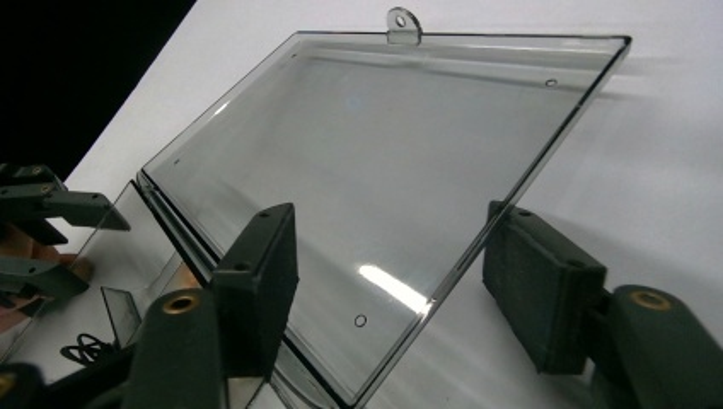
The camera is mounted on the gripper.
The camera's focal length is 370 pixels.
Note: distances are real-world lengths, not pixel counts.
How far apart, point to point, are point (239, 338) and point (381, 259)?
6.6 cm
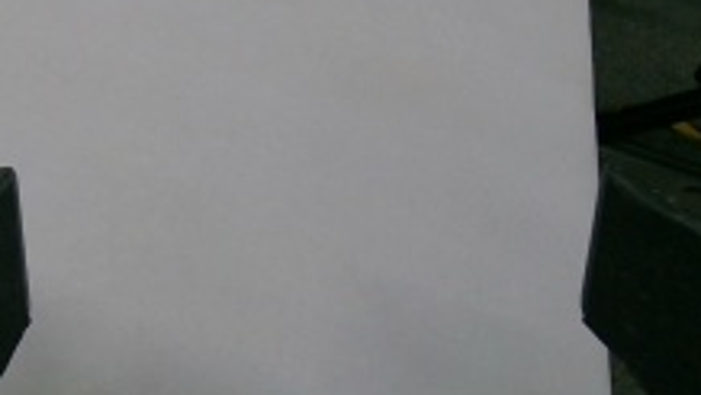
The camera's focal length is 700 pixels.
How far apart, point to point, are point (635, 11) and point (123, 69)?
193.0 cm
